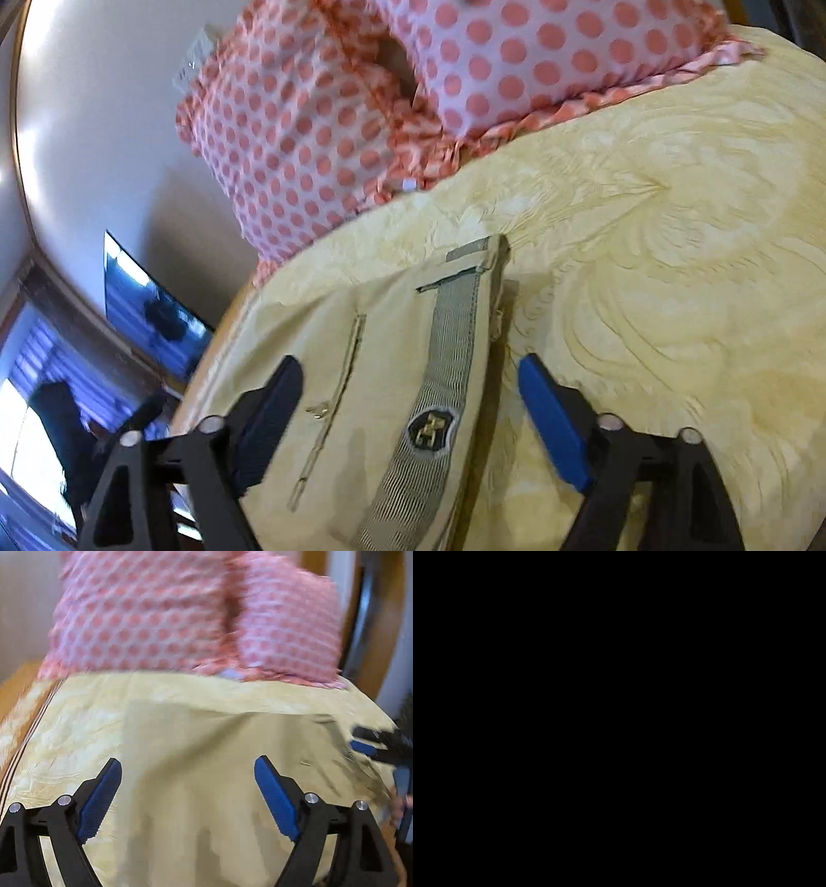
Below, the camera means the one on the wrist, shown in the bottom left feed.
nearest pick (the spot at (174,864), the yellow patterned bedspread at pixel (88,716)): the spot at (174,864)
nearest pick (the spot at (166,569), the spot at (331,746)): the spot at (331,746)
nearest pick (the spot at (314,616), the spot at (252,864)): the spot at (252,864)
